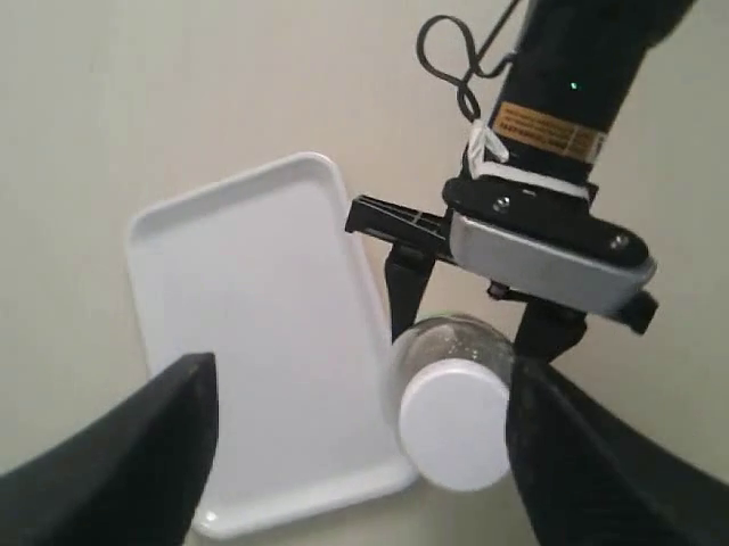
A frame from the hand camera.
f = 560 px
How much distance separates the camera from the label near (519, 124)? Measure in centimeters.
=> Roughly 26.0 cm.
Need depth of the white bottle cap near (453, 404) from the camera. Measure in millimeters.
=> Roughly 183 mm.
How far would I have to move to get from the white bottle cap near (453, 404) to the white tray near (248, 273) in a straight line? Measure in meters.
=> Roughly 0.302 m.
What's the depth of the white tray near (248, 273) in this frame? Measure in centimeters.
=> Roughly 45.7 cm.
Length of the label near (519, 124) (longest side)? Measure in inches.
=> Roughly 2.0 in.
